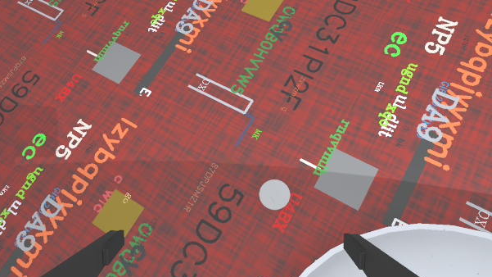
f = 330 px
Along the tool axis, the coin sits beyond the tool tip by 9 cm.
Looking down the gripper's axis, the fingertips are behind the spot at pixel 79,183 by 11 cm.
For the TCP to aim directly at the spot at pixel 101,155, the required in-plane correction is 11 cm to the left and 2 cm up.
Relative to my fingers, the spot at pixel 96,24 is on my left.
